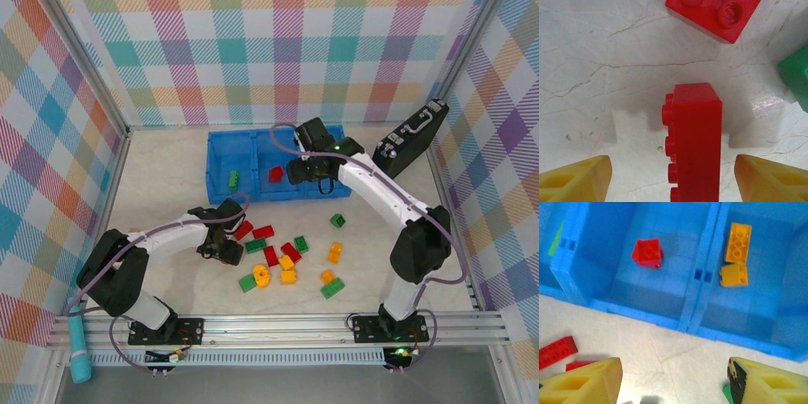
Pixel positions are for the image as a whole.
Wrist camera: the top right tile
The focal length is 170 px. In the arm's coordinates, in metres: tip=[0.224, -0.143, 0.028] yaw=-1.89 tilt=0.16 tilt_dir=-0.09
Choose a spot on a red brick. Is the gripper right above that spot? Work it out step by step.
Red brick: at (696, 139)
Going straight down, the gripper lands at: (672, 163)
Offset right in the picture ≈ 0.011 m
Offset up in the picture ≈ 0.028 m
Picture right, in the arm's axes = (cos(yaw), sin(yaw)) = (cos(-1.89), sin(-1.89)) = (-0.314, -0.949)
Picture up, in the arm's axes = (-sin(yaw), cos(yaw)) = (0.949, -0.314)
Move = offset right × picture right + offset up × picture up = 0.011 × (-0.314, -0.949) + 0.028 × (0.949, -0.314) = (0.023, -0.019) m
Goal = tip + move = (0.224, -0.143) + (0.023, -0.019) = (0.247, -0.162) m
Length of the move = √(0.023² + (-0.019)²) = 0.030 m
Lined up (within 0.02 m)? 0.030 ≥ 0.02, so no
